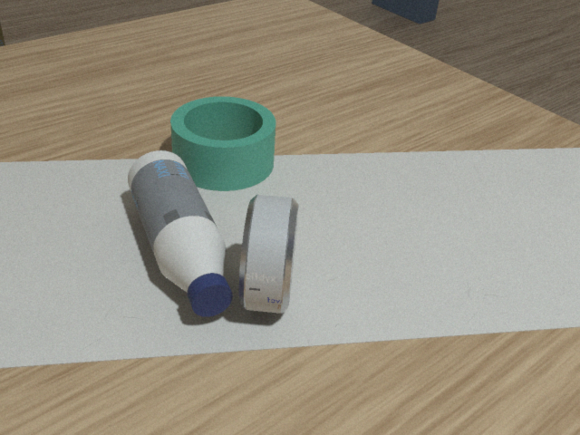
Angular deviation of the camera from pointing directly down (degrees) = 53
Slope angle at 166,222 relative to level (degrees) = 33
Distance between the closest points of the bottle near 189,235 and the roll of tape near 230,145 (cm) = 1.6
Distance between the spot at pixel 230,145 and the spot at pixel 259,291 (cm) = 18.7
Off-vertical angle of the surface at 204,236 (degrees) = 61
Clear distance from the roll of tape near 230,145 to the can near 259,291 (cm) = 9.9
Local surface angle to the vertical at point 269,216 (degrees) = 78
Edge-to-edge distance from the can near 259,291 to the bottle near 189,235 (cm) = 0.5
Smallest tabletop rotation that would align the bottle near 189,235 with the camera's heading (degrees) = 25
